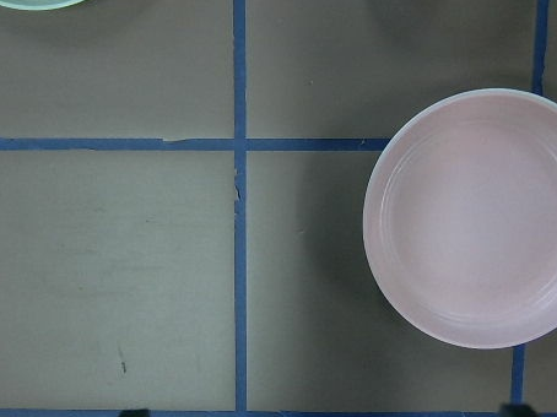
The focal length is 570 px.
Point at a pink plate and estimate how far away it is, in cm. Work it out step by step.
Position in the image: (490, 206)
Opposite edges: (490, 90), (490, 347)
Size in pixels = 347 - 90 = 257 px
True size: about 20.8 cm
Distance from the camera = focal length * true size / size in pixels = 570 * 20.8 / 257 = 46.1 cm
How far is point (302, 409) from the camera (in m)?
0.503
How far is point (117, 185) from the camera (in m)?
0.480
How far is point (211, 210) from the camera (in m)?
0.482
